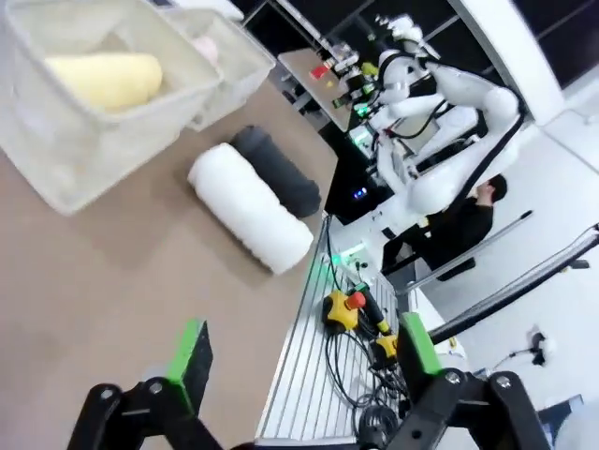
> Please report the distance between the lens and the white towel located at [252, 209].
About 0.471 metres.
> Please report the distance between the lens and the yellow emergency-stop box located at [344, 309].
About 0.802 metres.
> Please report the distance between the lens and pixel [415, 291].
About 1.275 metres.
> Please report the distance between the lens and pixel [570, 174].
About 2.467 metres.
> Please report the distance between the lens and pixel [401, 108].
About 1.733 metres.
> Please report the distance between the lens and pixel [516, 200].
About 2.887 metres.
